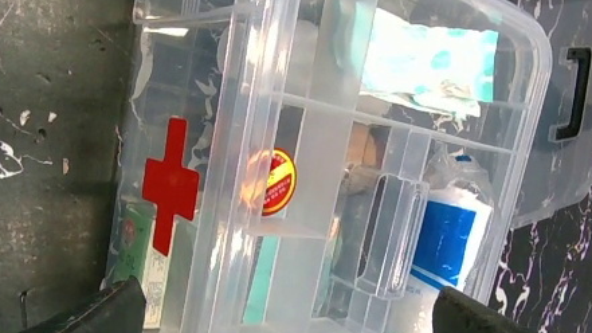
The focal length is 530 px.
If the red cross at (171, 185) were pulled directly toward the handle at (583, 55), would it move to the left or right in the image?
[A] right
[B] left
[A]
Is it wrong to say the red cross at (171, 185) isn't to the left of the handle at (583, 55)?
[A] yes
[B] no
[A]
